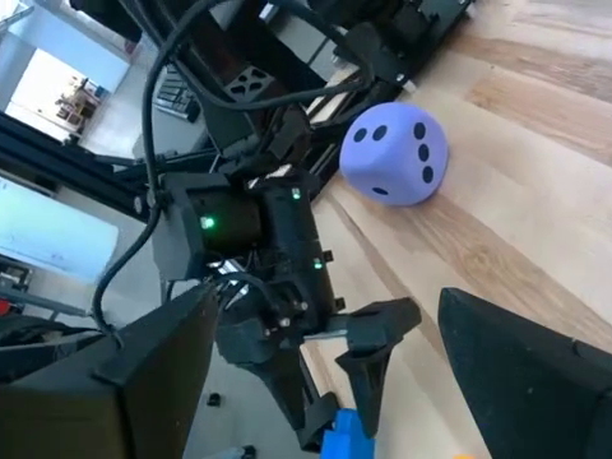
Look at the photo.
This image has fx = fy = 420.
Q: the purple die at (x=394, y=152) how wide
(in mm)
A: 107
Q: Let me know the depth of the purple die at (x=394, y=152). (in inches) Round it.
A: 15
